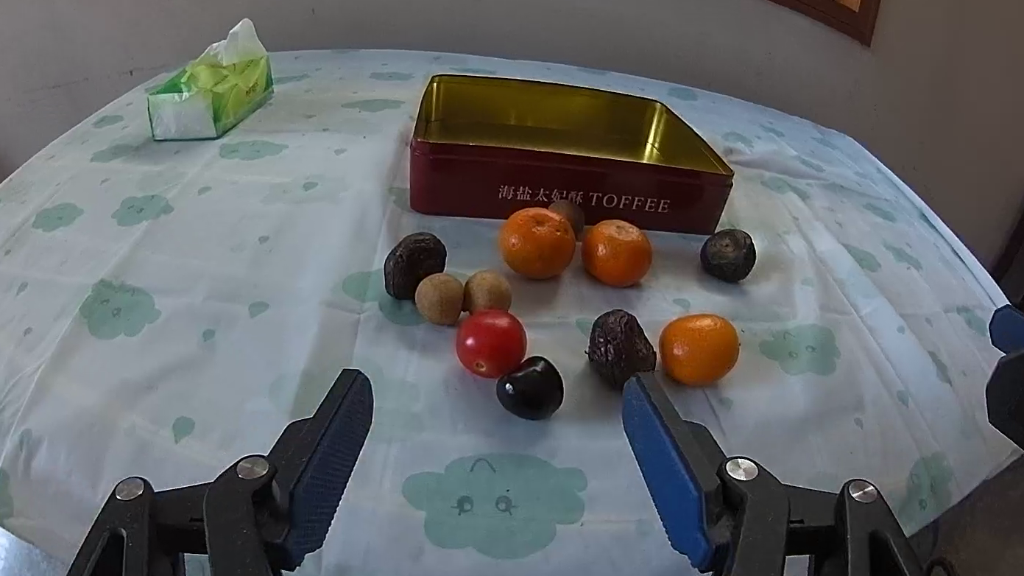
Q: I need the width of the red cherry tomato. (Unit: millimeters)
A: 30 millimeters
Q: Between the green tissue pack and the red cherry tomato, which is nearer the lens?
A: the red cherry tomato
